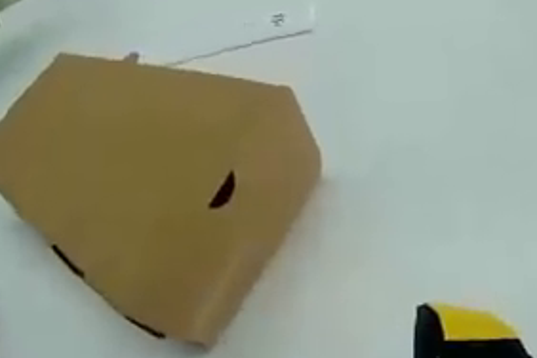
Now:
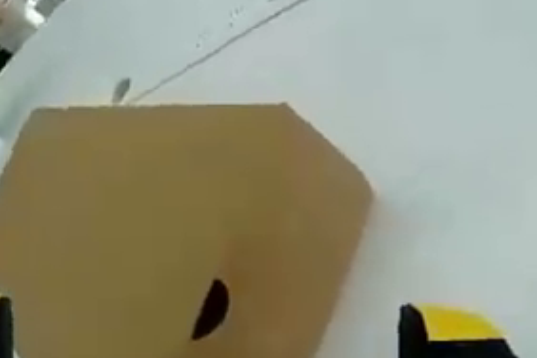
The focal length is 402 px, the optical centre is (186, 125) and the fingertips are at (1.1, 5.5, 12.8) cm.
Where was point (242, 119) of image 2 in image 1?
[252, 92]
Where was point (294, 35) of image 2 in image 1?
[289, 54]
